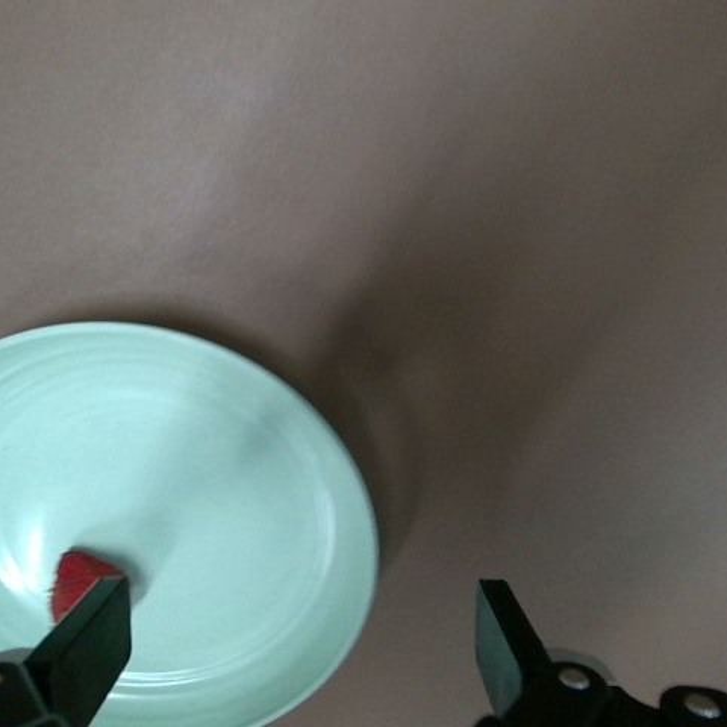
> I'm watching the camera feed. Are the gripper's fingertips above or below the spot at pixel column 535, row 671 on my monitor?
Above.
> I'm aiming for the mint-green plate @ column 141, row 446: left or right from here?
Left.
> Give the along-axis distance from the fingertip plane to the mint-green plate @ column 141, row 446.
75 mm.
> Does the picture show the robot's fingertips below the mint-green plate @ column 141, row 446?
Yes.
